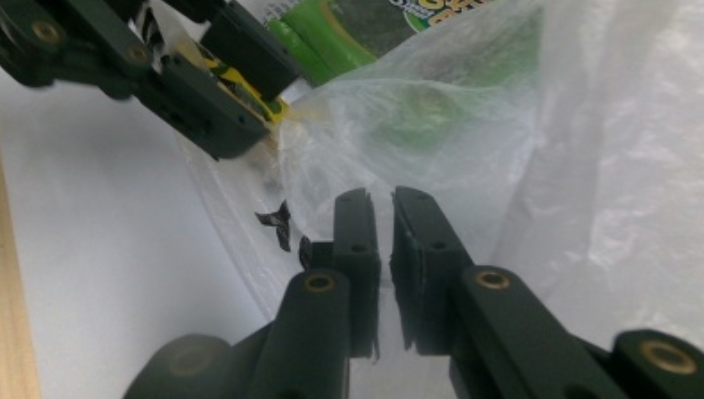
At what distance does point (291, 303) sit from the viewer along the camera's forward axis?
6.5cm

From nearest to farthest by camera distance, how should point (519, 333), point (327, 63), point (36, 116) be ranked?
point (519, 333), point (327, 63), point (36, 116)

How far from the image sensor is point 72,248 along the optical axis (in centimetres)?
18.2

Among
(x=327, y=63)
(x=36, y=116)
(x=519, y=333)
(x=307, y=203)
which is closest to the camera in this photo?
(x=519, y=333)

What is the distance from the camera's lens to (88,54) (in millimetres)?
121

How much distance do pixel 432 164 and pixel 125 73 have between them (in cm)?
11.5

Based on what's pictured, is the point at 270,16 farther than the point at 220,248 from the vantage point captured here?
Yes

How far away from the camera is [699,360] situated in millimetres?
54

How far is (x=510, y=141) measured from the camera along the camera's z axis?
0.17m

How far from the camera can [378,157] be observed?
162 millimetres

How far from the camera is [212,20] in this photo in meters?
0.16

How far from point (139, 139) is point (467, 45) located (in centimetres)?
17.1

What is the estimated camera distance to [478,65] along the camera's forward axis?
0.568 feet

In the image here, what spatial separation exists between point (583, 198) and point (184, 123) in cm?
16.2

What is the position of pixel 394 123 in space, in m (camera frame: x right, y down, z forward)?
(0.018, -0.032, 0.165)

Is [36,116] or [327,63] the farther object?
[36,116]

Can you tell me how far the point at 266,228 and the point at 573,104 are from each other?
14.6 centimetres

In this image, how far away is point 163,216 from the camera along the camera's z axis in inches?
7.16

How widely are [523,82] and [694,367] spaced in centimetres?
14.2

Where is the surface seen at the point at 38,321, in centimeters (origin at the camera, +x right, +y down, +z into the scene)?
(-14.0, 5.5, 17.0)

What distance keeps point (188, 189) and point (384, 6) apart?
0.13m

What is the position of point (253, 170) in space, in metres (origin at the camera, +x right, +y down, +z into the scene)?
(-0.046, -0.014, 0.180)
